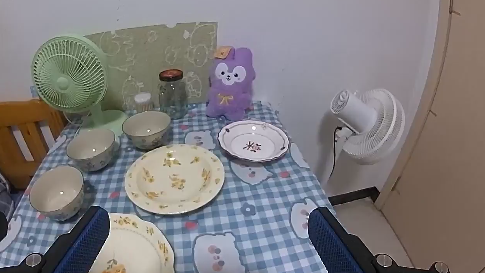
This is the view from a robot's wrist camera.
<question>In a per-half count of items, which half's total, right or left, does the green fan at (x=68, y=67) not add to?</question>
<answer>right</answer>
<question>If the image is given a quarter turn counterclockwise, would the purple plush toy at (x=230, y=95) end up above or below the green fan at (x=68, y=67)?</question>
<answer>above</answer>
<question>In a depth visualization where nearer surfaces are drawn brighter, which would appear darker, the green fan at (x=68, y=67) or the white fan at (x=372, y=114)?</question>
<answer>the white fan</answer>
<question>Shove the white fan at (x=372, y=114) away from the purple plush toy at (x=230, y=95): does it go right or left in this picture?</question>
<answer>right</answer>
